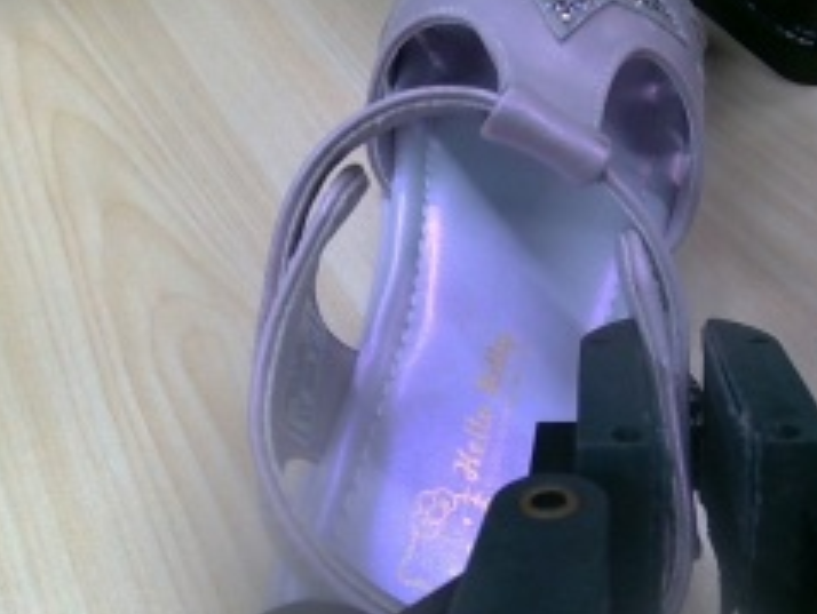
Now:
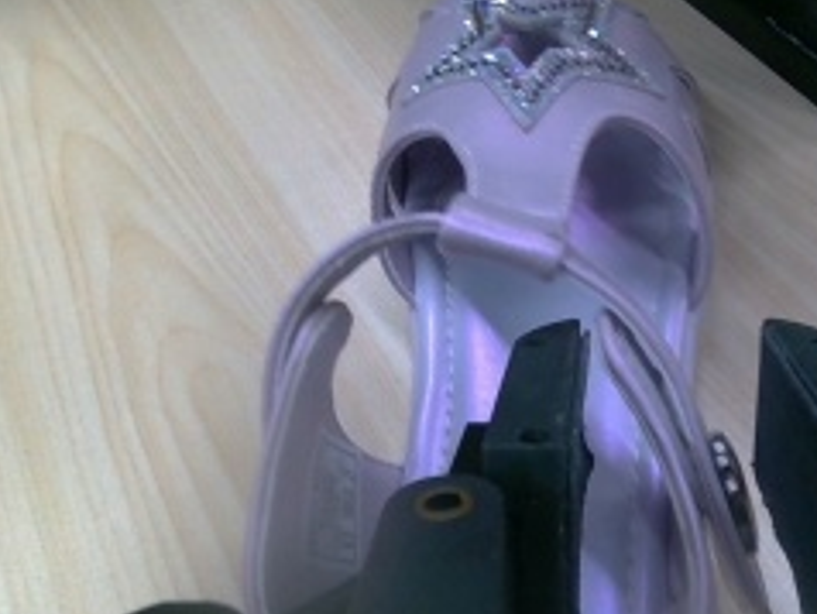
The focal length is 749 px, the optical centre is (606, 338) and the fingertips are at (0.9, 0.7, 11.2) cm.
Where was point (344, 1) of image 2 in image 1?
out of view
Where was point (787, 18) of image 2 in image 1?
out of view
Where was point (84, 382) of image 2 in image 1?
[82, 347]
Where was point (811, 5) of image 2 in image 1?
out of view
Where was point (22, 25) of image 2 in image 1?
[9, 9]
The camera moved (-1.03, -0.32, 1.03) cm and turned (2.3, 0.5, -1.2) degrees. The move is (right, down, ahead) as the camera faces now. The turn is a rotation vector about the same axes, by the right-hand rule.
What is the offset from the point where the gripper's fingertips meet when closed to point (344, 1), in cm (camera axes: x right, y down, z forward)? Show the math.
Same point in image 1: out of view, so can't triangulate
Depth by eye ~ 22.6 cm
Right of the camera ~ -8.0 cm
Down from the camera ~ -10.3 cm
Offset = (right, down, depth) - fingertips = (-8.0, -10.3, 22.6) - (0.9, 0.7, 11.2) = (-8.9, -11.0, 11.4) cm
If I closed now, would that point be between the fingertips? no
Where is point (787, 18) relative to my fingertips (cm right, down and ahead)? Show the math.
Same point in image 1: out of view, so can't triangulate
Depth by eye ~ 19.1 cm
Right of the camera = (x - centre x) * depth / focal length = (787 - 606) * 19.1 / 749 = 4.6 cm
Down from the camera = (y - centre y) * depth / focal length = (18 - 338) * 19.1 / 749 = -8.2 cm
Offset = (right, down, depth) - fingertips = (4.6, -8.2, 19.1) - (0.9, 0.7, 11.2) = (3.7, -8.9, 7.9) cm
If I closed now, would that point be between the fingertips? no
